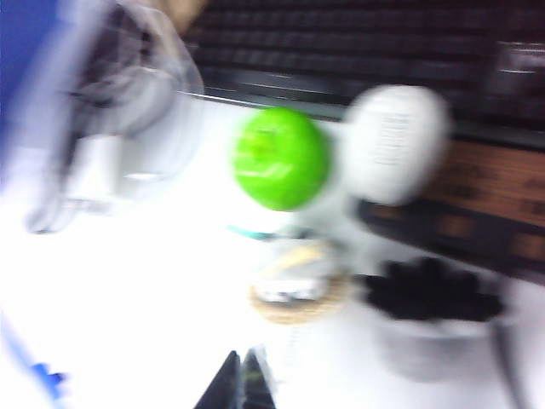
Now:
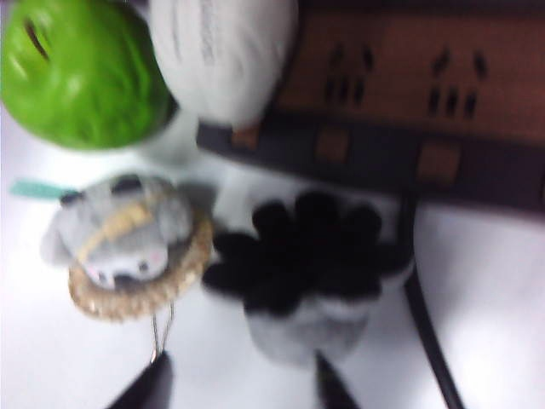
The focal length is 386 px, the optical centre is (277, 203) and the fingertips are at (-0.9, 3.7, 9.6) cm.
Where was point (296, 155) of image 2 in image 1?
[422, 227]
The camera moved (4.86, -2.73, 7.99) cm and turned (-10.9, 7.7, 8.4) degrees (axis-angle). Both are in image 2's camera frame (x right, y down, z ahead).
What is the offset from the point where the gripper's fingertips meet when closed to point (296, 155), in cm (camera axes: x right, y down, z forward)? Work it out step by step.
In image 1: (422, 227)
Lens distortion: small
Without the rotation = (422, 227) rotated by (10.9, -7.7, -8.4) degrees = (363, 137)
Parallax in x = 363 - 296 = 67 px
Pixels from centre = 363 - 277 = 86 px
Depth = (focal length × move right - pixels from centre × move ahead) / parallax = (386 × 4.86 - 86 × 7.99) / 67 = (1875.96 - 687.14) / 67 = 1188.82 / 67 = 17.7 cm
Right of the camera = (x - centre x) × depth / focal length = (296 - 277) × 17.7 / 386 = 0.9 cm
Down from the camera = (y - centre y) × depth / focal length = (155 - 203) × 17.7 / 386 = -2.2 cm
Offset = (right, down, depth) - fingertips = (0.9, -2.2, 17.7) - (-0.9, 3.7, 9.6) = (1.8, -5.9, 8.1) cm
Between the fingers? no
